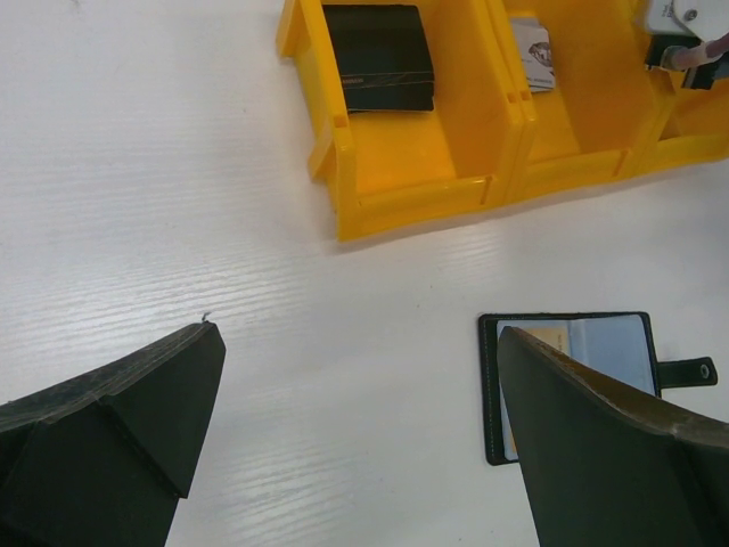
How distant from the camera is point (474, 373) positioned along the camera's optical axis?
13.56 inches

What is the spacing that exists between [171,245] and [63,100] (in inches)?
4.27

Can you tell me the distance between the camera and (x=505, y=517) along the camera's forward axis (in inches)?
13.10

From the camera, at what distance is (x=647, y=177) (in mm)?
425

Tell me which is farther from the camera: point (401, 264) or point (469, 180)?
point (401, 264)

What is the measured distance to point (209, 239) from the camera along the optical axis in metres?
0.31

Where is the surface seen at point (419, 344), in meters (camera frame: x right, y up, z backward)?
(0.038, -0.049, -0.337)

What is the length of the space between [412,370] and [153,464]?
0.792 feet

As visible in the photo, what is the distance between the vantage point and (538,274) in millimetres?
374

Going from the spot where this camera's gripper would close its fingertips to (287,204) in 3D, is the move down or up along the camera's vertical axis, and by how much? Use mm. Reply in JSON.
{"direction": "up", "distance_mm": 64}

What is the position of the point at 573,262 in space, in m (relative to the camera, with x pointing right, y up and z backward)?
(0.165, 0.008, -0.386)

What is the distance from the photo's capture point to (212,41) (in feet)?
1.09

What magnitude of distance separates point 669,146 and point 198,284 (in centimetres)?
35.1

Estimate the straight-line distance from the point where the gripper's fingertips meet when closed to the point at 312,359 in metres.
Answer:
0.17

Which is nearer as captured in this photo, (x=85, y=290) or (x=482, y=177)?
(x=85, y=290)

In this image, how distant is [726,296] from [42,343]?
1.711 ft

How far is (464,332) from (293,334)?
12.0cm

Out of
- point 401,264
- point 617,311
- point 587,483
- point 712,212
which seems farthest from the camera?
point 712,212

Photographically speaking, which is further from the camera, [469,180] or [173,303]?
[469,180]

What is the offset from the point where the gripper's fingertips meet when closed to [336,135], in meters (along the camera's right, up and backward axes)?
(-0.013, 0.092, -0.115)

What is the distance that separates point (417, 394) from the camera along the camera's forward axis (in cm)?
33.0

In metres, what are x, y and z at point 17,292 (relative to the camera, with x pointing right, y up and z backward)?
(-0.193, -0.010, -0.275)

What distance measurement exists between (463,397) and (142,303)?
215 millimetres

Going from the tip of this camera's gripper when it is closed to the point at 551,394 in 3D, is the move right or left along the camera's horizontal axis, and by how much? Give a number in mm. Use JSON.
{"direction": "right", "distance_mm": 41}

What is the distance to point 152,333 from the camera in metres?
0.29

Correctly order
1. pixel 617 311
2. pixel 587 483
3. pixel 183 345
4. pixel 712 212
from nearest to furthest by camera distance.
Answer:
1. pixel 587 483
2. pixel 183 345
3. pixel 617 311
4. pixel 712 212

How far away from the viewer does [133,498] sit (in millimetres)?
97
